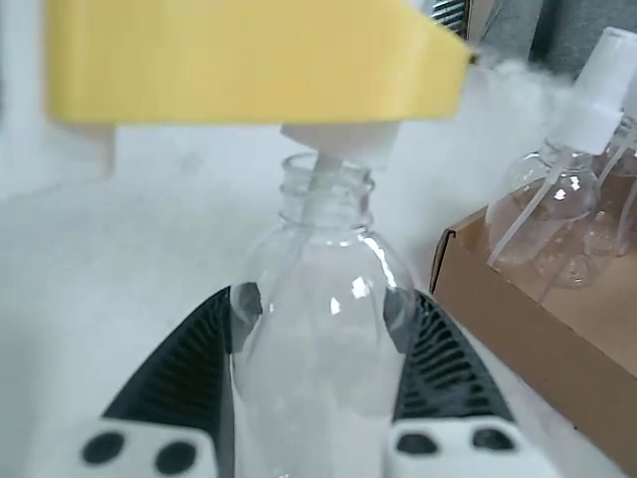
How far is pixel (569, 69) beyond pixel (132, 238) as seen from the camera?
Around 10 centimetres
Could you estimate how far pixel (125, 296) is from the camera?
Around 28 centimetres
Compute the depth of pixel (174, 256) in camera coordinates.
Around 31 centimetres
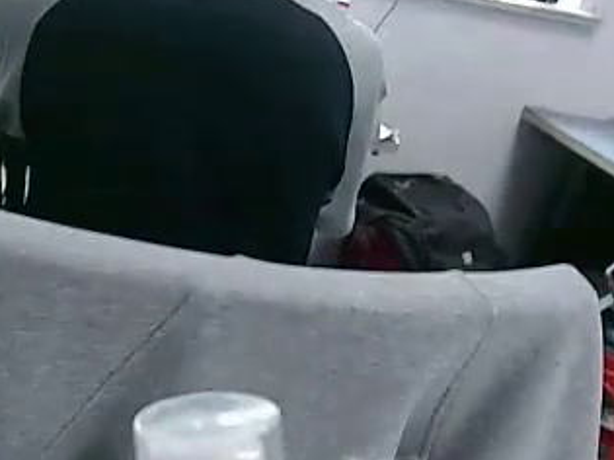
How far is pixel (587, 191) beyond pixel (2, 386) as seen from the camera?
Around 158 centimetres
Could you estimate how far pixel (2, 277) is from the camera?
Around 46 centimetres
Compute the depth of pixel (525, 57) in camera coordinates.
Around 213 centimetres
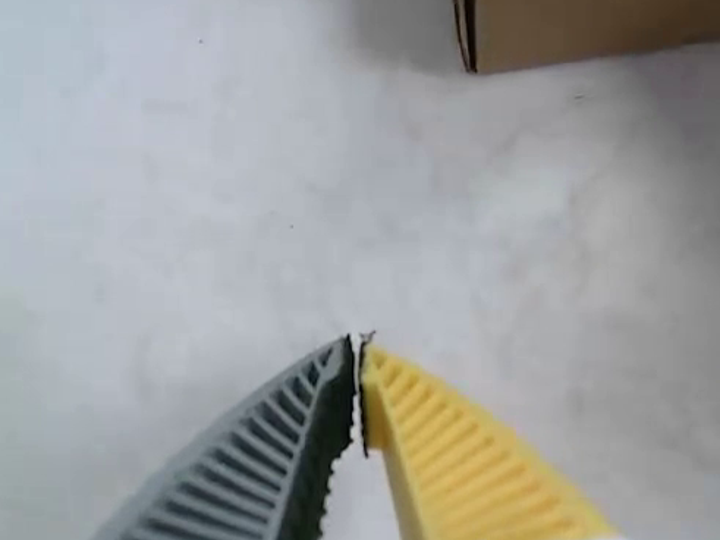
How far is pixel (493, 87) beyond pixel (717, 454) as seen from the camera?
Around 5 centimetres
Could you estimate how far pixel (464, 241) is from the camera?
Around 19 centimetres
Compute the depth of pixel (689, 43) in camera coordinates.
Around 19 centimetres
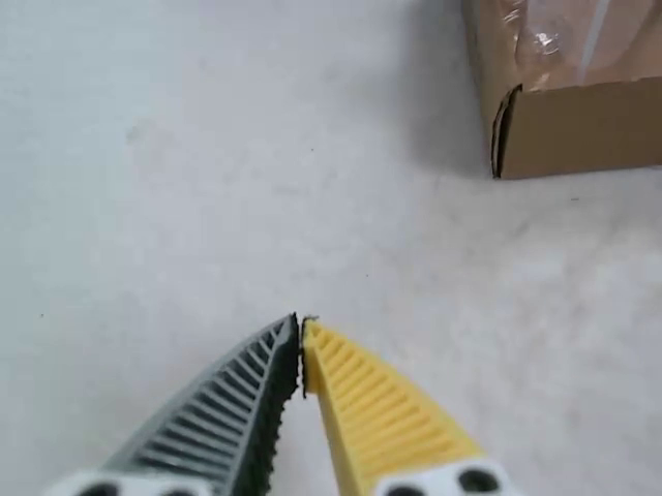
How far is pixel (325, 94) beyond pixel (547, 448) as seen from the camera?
Around 11 centimetres
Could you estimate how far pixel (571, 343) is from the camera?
Around 17 centimetres
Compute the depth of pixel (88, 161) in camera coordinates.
Around 28 centimetres
